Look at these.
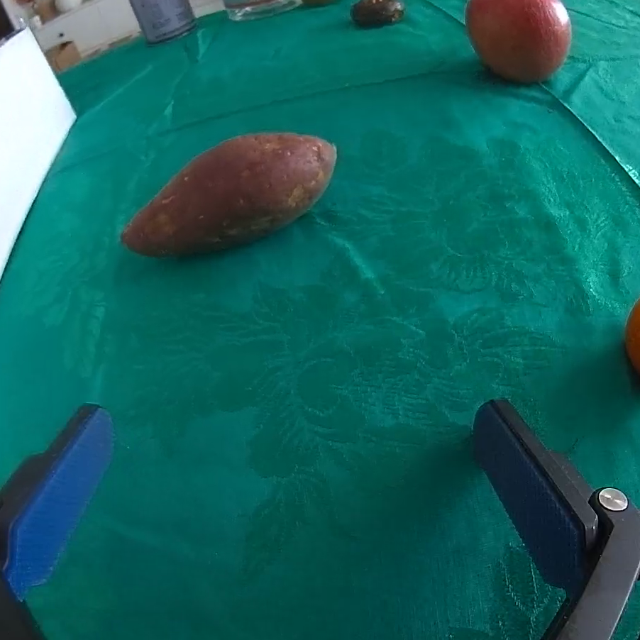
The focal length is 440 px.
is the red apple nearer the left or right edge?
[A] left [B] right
[B] right
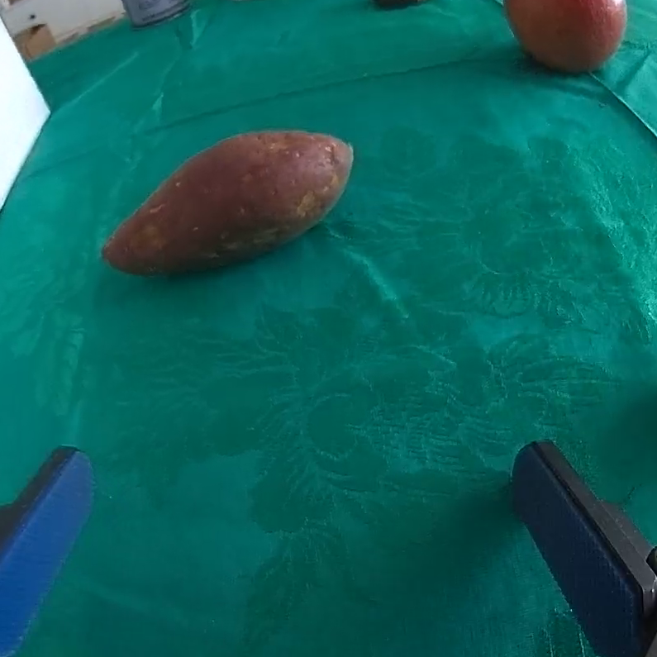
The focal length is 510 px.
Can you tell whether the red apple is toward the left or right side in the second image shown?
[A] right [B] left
[A] right
